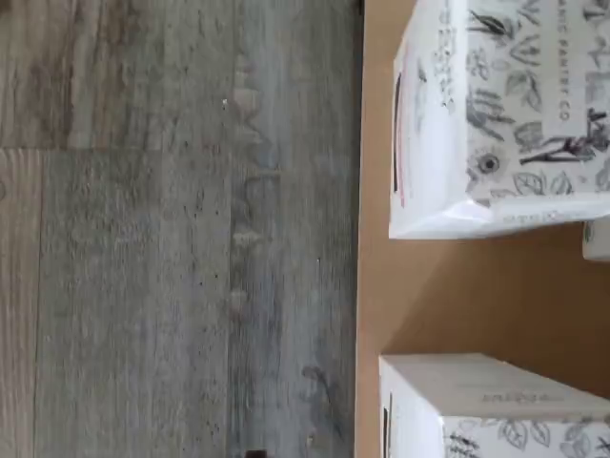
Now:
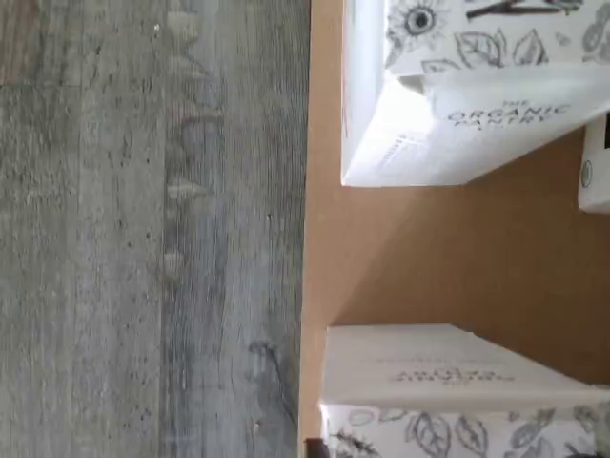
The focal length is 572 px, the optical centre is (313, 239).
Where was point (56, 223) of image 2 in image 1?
[140, 266]
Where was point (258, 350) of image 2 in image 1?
[310, 374]
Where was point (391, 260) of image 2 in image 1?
[430, 299]
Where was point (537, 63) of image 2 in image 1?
[566, 193]
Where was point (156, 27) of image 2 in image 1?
[224, 101]
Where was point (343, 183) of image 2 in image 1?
[390, 236]
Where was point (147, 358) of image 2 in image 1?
[216, 381]
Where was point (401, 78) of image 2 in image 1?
[476, 199]
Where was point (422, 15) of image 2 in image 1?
[490, 161]
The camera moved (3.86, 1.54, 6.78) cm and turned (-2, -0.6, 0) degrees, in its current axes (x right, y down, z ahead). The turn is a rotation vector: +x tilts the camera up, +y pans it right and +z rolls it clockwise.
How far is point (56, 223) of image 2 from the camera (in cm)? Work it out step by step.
Same point in image 1: (140, 266)
Lens distortion: small
With the camera's turn undone = (140, 266) rotated by (2, 0.6, 0) degrees = (147, 246)
Parallax in x = 147 − 56 = 91 px
Pixels from centre = 147 − 313 = -166 px
Depth = (focal length × move right − pixels from centre × move ahead) / parallax = (572 × 3.86 − (-166) × 6.78) / 91 = (2207.92 − (-1125.48)) / 91 = 3333.4 / 91 = 36.6 cm
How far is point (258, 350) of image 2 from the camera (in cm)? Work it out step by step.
Same point in image 1: (310, 374)
Lens distortion: small
With the camera's turn undone = (310, 374) rotated by (2, 0.6, 0) degrees = (316, 353)
Parallax in x = 316 − 258 = 58 px
Pixels from centre = 316 − 313 = 3 px
Depth = (focal length × move right − pixels from centre × move ahead) / parallax = (572 × 3.86 − 3 × 6.78) / 58 = (2207.92 − 20.34) / 58 = 2187.58 / 58 = 37.7 cm
